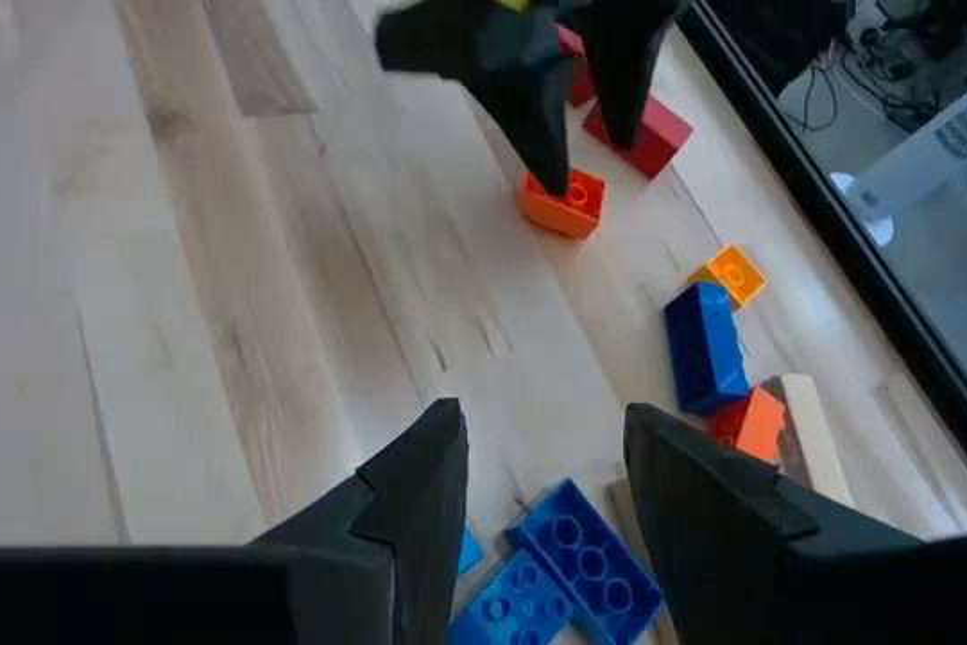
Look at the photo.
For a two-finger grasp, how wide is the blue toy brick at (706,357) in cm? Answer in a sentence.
I'd estimate 3.6 cm.
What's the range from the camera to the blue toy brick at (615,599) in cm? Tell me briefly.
Approximately 23.8 cm.
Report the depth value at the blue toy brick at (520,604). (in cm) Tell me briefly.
About 22.3 cm.
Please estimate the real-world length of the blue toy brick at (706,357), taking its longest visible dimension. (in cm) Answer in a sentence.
It measures roughly 6.7 cm.
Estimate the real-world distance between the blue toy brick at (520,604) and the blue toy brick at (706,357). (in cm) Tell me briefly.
Just about 15.4 cm.
